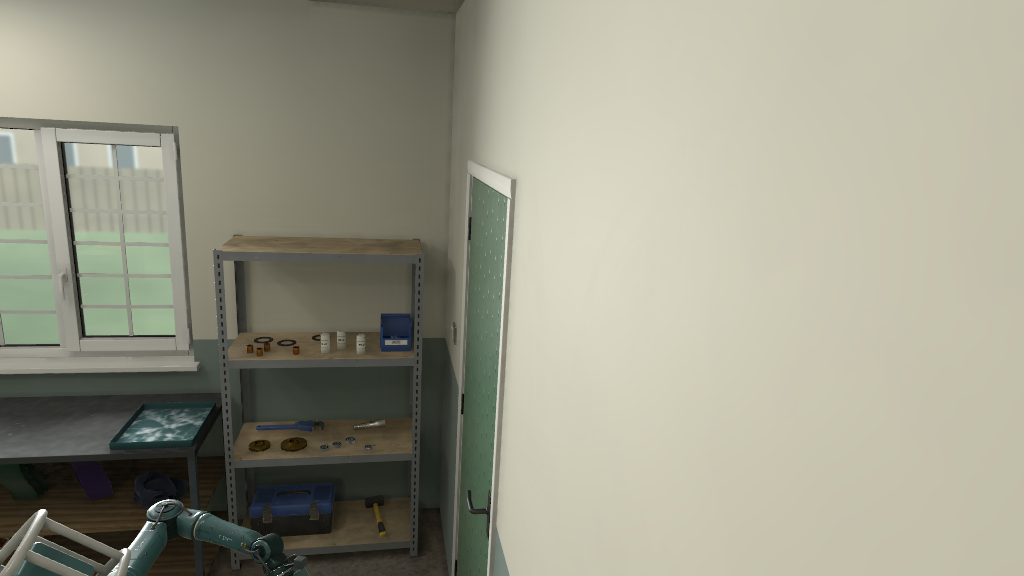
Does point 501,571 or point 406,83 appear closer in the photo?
point 501,571

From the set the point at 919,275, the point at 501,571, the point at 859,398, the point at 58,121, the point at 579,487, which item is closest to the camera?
the point at 919,275

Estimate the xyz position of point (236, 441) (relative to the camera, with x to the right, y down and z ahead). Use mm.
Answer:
(-1366, 761, 3126)

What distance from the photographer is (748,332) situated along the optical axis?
570 mm

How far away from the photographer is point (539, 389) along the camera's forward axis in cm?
133.8

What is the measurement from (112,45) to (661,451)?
312.6 centimetres

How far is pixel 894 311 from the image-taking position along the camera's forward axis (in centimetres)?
40.7

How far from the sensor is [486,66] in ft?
6.869

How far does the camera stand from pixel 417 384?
3.032m

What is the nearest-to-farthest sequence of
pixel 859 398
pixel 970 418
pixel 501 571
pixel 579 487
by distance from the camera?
1. pixel 970 418
2. pixel 859 398
3. pixel 579 487
4. pixel 501 571

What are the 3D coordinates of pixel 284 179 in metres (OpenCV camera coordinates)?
(-1.116, -0.532, 3.094)

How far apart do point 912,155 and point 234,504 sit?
3.249 metres

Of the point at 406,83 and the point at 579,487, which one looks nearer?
the point at 579,487

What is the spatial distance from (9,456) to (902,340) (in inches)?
127.58

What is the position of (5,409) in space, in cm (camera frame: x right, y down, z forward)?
(-238.8, 57.3, 297.3)

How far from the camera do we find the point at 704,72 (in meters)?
0.653

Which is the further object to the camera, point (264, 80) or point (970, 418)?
point (264, 80)

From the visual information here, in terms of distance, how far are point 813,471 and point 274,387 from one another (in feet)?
10.655

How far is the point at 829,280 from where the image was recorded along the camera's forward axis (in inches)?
18.36

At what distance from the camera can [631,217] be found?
844 millimetres

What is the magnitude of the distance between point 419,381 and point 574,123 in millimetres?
2135

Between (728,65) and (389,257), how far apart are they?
7.801 feet

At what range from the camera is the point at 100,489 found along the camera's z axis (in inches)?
114.98
